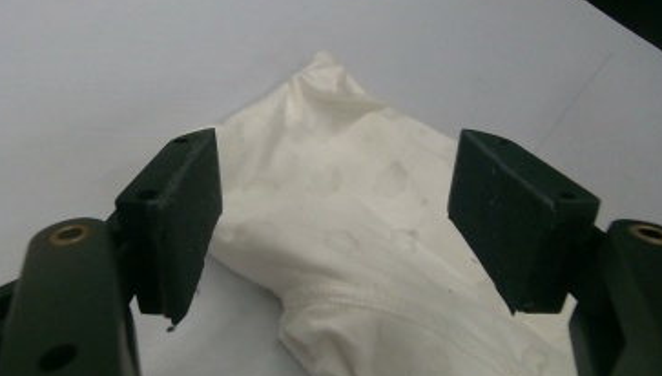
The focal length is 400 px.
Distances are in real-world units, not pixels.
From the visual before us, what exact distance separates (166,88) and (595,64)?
13.16 inches

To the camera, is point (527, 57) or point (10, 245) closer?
point (10, 245)

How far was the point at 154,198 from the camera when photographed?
0.247ft

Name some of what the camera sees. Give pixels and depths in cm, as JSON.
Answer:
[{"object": "garment", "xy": [352, 216], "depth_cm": 18.4}]

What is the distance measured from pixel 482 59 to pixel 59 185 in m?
0.276

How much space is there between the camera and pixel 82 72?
19.2 centimetres

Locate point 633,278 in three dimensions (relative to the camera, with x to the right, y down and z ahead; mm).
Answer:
(47, 14, 64)

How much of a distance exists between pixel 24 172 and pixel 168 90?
0.076 meters

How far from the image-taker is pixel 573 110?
292 millimetres

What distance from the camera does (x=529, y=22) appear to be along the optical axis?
1.124 ft

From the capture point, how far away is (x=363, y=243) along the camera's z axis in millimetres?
176

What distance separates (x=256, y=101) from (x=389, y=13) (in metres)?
0.140

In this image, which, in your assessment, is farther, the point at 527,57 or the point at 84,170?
the point at 527,57

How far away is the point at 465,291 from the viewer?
0.605 ft

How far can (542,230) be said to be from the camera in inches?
3.17

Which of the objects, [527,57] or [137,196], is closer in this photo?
[137,196]

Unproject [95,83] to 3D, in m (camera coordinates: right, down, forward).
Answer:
(-0.117, -0.052, 0.191)

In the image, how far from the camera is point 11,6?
20.0cm
